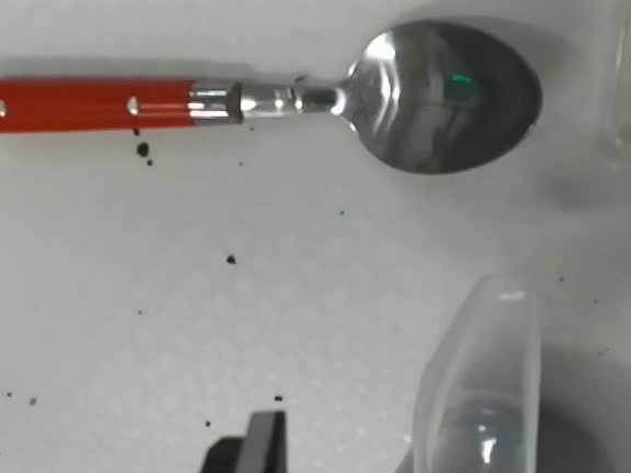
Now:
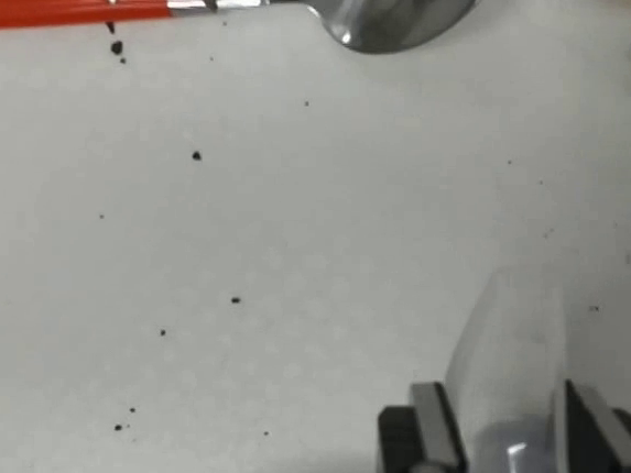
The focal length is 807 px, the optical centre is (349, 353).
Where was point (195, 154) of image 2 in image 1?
[229, 258]
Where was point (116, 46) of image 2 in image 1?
[142, 148]
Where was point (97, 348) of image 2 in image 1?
[144, 434]
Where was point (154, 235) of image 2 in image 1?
[193, 334]
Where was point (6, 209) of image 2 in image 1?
[45, 302]
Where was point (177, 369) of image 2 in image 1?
hidden
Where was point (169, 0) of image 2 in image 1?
[191, 110]
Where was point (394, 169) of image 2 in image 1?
[437, 282]
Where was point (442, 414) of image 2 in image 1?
on the gripper
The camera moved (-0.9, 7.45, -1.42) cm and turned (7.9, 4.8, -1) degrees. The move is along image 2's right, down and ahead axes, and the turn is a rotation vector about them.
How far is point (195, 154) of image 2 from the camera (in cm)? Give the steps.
Same point in image 1: (229, 258)
Lens distortion: small
With the camera's turn undone = (229, 258) rotated by (-7.9, -4.8, 1) degrees = (161, 366)
Parallax in y = 366 - 154 = 212 px
Pixels from centre = 366 - 353 = 13 px
Depth = (focal length × move down - pixels from centre × move ahead) / parallax = (807 × 7.45 - 13 × (-1.42)) / 212 = (6012.15 - (-18.46)) / 212 = 6030.61 / 212 = 28.4 cm
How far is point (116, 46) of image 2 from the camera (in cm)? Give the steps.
Same point in image 1: (142, 148)
Lens distortion: small
With the camera's turn undone = (142, 148) rotated by (-7.9, -4.8, 1) degrees = (77, 255)
Parallax in y = 255 - 46 = 209 px
Pixels from centre = 255 - 353 = -98 px
Depth = (focal length × move down - pixels from centre × move ahead) / parallax = (807 × 7.45 - (-98) × (-1.42)) / 209 = (6012.15 - 139.16) / 209 = 5872.99 / 209 = 28.1 cm
